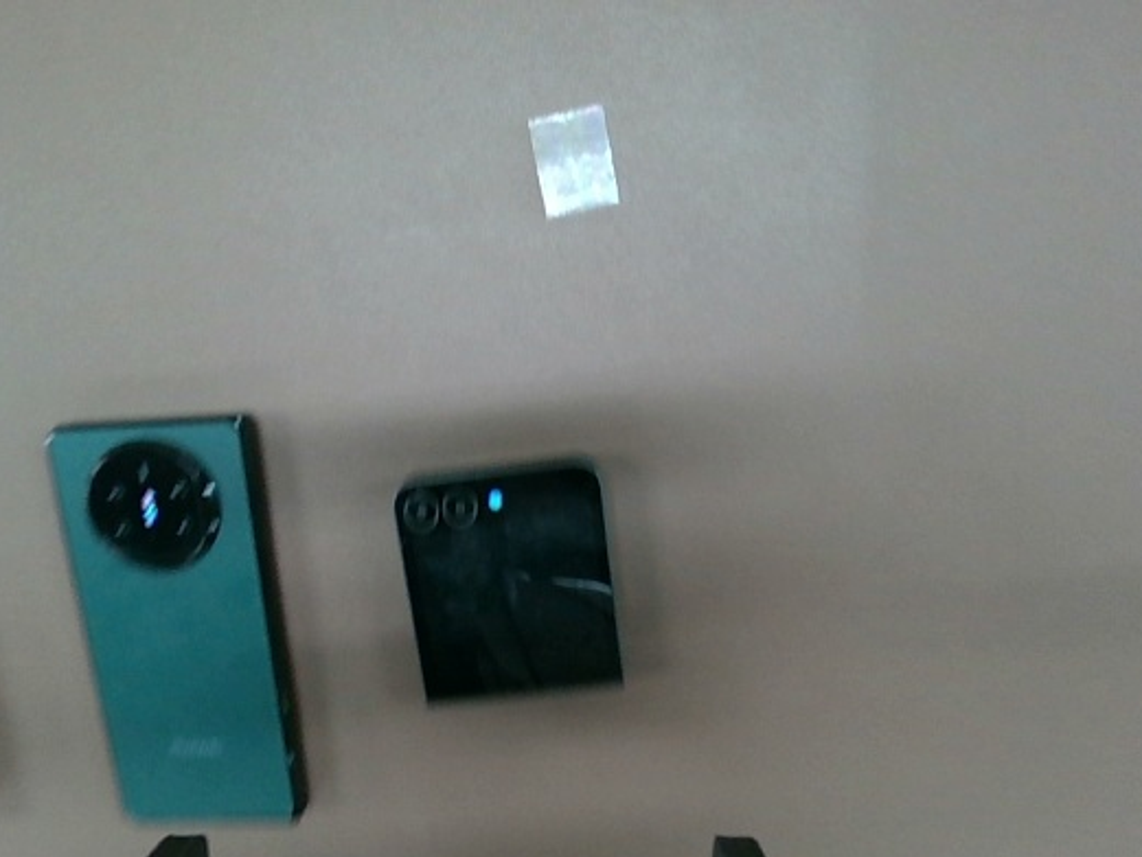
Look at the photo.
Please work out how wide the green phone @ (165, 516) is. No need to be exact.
around 0.07 meters
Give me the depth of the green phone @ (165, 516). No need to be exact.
around 0.29 meters
